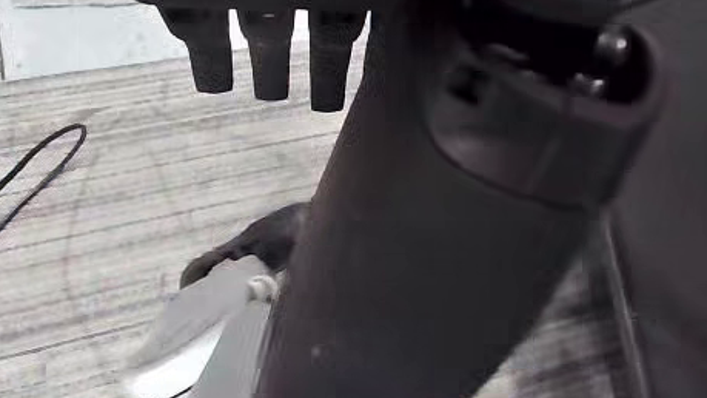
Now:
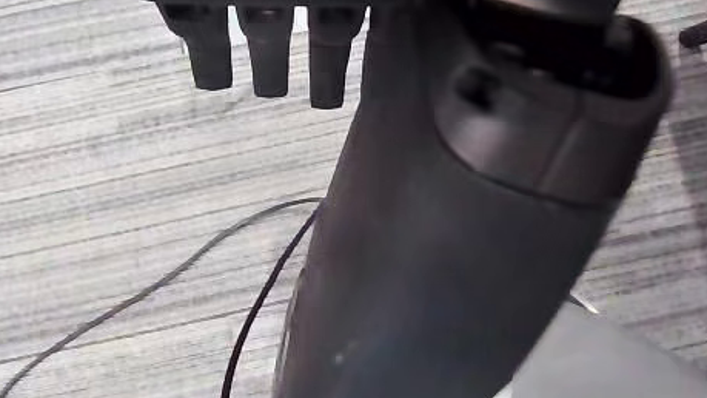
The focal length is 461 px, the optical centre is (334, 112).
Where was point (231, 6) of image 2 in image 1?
on the gripper
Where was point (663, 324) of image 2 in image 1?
out of view
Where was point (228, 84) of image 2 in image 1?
on the gripper
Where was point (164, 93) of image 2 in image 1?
moved
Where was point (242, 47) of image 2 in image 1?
on the gripper
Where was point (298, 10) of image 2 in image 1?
on the gripper
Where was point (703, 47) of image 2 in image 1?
out of view
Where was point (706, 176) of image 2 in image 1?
out of view
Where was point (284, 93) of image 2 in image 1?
on the gripper
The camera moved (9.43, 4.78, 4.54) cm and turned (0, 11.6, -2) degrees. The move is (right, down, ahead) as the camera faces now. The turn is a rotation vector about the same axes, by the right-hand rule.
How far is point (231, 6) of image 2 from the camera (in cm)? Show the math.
In image 1: it moves with the camera, so can't triangulate
Depth by eye: about 5.7 cm
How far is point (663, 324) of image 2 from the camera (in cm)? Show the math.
In image 1: out of view, so can't triangulate
Depth by eye: about 53.8 cm
